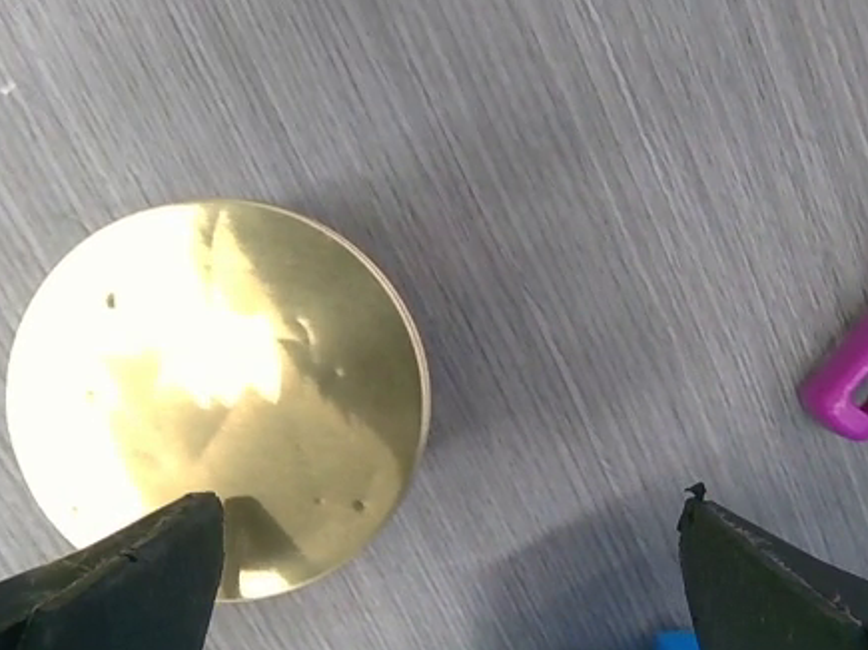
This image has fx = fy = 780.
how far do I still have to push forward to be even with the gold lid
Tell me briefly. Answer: 31 mm in the pointing direction.
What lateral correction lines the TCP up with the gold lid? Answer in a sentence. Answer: It's 47 mm to the left.
